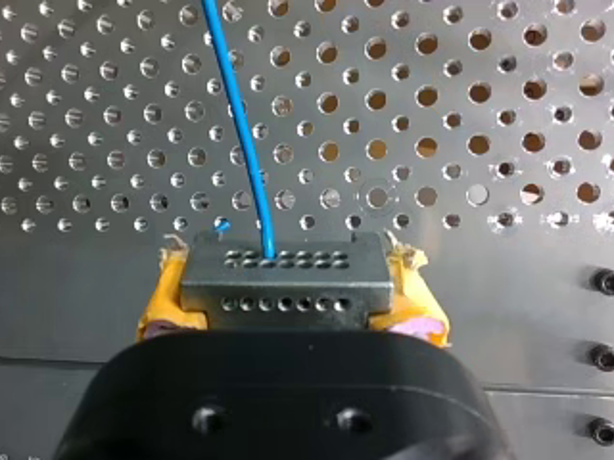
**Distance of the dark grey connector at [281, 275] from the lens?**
From the viewpoint of this photo, the dark grey connector at [281, 275] is 4.7in away.

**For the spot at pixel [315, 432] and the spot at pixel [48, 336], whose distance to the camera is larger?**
Of the spot at pixel [315, 432] and the spot at pixel [48, 336], the one sitting further away is the spot at pixel [48, 336].

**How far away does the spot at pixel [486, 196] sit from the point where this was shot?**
The spot at pixel [486, 196] lies at roughly 9.9in from the camera.

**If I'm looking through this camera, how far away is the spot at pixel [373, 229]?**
The estimated depth of the spot at pixel [373, 229] from the camera is 10.3in.

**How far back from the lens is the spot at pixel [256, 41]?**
Measured from the camera, the spot at pixel [256, 41] is 10.4in away.

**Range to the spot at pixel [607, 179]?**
In camera coordinates, the spot at pixel [607, 179] has a depth of 9.4in.

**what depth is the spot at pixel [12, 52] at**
The spot at pixel [12, 52] lies at roughly 11.1in from the camera.

